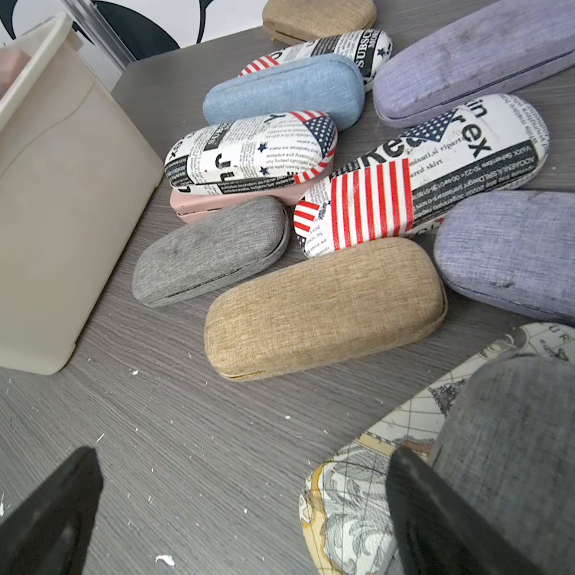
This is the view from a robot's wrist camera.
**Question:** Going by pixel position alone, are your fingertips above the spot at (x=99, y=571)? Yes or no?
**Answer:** Yes.

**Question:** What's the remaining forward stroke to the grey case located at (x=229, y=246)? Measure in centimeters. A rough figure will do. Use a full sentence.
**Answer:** The remaining forward travel before the fingers are even with the grey case located at (x=229, y=246) is 18 cm.

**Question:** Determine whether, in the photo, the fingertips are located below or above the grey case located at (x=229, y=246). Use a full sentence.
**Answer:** The fingertips appear below the grey case located at (x=229, y=246) in the photo.

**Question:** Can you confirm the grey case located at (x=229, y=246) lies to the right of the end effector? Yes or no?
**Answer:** no

